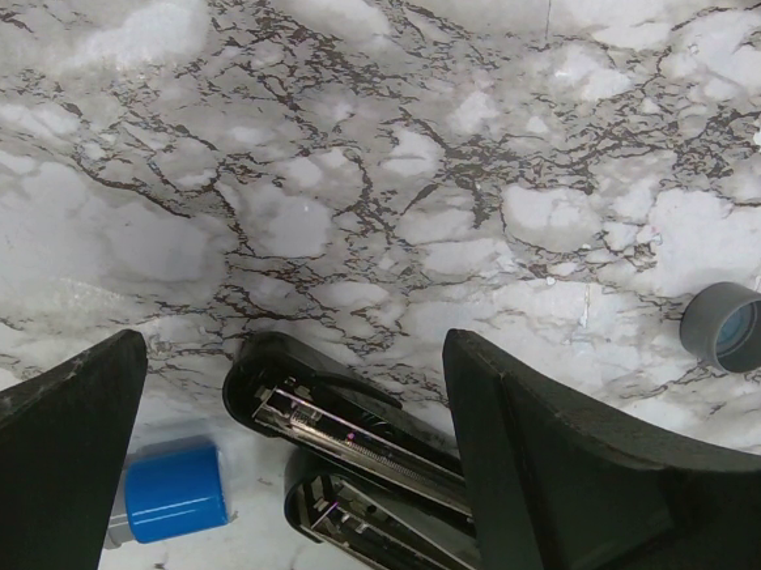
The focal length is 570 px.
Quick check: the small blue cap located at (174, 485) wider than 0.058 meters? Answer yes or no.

no

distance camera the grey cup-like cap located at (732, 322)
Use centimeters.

Estimated at 22.4 centimeters.

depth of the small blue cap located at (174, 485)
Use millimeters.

Close to 188 millimeters.

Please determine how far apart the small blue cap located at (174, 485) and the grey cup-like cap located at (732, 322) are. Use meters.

Somewhere around 0.222 meters.

